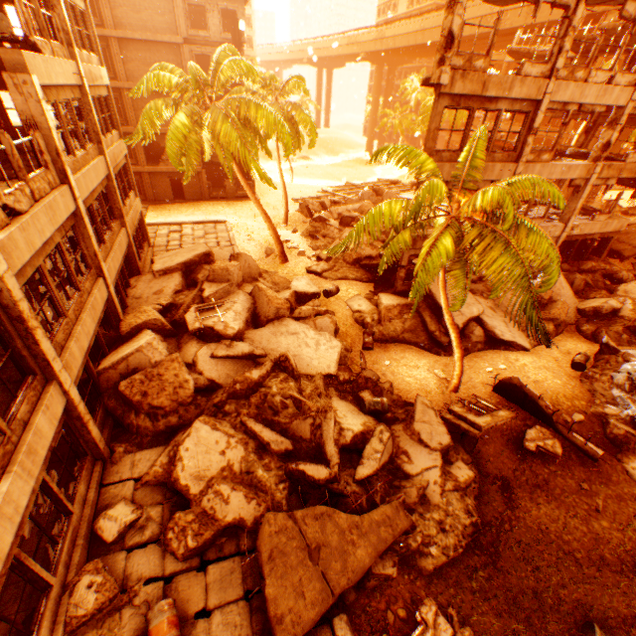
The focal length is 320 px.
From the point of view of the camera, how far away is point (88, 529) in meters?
7.59

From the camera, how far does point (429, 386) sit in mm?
12891

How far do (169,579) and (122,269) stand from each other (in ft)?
39.1

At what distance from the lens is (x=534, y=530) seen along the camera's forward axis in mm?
8992

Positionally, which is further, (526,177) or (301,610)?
(526,177)

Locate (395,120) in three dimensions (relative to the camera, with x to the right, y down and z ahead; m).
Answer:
(14.04, -35.96, 57.97)

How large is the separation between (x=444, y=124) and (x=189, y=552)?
89570 mm

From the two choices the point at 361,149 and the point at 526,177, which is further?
the point at 361,149

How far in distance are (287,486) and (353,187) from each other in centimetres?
3748

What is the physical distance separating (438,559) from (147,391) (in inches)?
365

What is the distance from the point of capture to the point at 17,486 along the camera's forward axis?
5438mm

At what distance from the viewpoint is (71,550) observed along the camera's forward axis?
6969 millimetres

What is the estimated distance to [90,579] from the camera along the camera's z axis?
674cm

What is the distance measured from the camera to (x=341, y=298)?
56.6ft

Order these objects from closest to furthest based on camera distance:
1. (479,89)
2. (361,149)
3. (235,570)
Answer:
(235,570) → (479,89) → (361,149)

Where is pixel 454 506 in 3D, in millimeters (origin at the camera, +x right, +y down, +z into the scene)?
(3938, 5427, 9164)

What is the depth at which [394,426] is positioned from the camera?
10.6 metres

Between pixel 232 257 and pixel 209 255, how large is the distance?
110cm

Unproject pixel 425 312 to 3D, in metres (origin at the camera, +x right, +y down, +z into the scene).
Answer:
(5.15, -0.26, 15.20)

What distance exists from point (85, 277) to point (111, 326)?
7.75 ft

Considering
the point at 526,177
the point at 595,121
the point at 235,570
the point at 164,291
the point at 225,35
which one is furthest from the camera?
the point at 225,35

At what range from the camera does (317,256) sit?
20.3m

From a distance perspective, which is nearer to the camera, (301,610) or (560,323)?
(301,610)
